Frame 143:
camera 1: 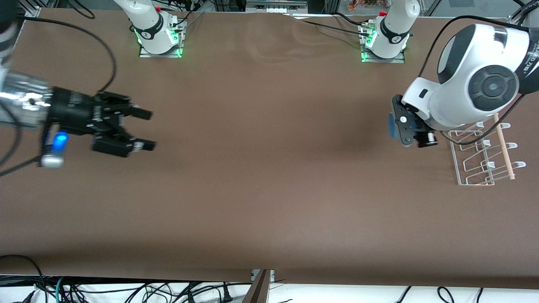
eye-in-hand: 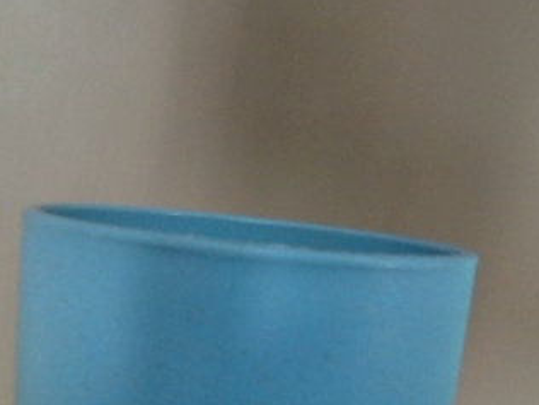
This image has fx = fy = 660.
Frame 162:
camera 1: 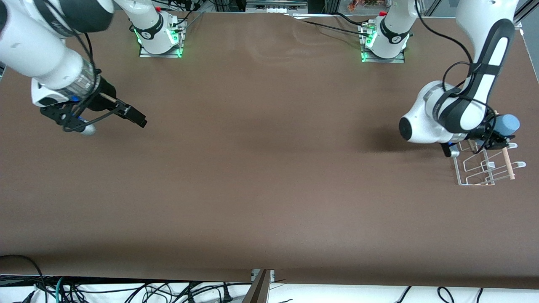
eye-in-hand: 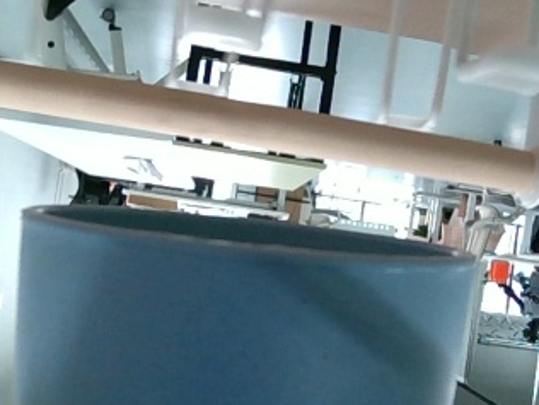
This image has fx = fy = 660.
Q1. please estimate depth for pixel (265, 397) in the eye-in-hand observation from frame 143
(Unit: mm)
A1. It's roughly 87 millimeters from the lens.

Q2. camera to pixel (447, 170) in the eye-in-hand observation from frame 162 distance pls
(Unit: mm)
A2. The camera is 203 millimeters from pixel (447, 170) in the eye-in-hand observation from frame 162.

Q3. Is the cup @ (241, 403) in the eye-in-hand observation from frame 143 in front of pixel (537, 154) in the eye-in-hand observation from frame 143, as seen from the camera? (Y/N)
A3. Y

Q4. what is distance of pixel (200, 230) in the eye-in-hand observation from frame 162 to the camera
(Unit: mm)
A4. The depth is 126 millimeters.

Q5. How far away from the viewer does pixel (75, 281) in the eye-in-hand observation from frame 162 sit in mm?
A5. Around 88 millimeters.

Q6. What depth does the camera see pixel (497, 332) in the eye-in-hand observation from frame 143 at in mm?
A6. It's 547 millimeters away.

